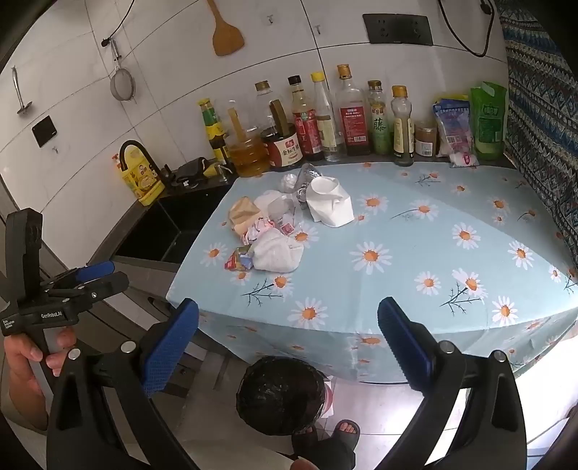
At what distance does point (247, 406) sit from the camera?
505 millimetres

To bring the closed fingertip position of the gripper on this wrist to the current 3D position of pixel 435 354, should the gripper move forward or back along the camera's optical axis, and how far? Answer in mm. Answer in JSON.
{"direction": "back", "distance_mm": 66}

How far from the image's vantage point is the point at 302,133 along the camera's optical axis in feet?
1.780

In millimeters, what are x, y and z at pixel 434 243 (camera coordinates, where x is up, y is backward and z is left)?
(-6, -308, -244)

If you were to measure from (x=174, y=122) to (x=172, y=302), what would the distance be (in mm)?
651

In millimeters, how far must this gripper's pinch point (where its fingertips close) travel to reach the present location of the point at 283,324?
188

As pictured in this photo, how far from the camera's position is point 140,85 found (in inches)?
21.53

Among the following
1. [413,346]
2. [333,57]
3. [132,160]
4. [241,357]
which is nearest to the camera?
[413,346]

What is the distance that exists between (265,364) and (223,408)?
69.4 cm

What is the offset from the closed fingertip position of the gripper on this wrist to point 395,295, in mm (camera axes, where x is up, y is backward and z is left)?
(-41, -147, -150)

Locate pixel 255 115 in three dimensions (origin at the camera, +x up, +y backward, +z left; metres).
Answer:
(0.345, -0.543, 0.084)

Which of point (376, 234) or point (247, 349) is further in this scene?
point (247, 349)

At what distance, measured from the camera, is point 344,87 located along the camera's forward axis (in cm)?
43.8

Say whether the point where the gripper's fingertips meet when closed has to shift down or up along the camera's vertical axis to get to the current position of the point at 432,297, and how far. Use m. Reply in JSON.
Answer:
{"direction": "down", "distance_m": 0.043}

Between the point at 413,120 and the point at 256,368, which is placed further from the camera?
the point at 256,368

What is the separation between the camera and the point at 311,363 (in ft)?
1.620

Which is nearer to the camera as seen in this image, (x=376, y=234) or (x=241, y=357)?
(x=376, y=234)

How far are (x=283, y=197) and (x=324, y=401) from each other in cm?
51.7

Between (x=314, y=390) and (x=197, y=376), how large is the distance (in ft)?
2.920

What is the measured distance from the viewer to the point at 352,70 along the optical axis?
16.79 inches

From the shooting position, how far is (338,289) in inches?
12.26

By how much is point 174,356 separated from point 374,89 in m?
0.592

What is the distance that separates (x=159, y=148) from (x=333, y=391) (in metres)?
1.356

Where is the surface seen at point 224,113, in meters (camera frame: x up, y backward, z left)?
(0.401, -0.605, 0.195)

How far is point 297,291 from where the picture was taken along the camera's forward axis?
0.330 metres

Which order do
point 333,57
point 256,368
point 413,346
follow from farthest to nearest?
point 256,368, point 333,57, point 413,346

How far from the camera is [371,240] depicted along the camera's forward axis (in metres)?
0.354
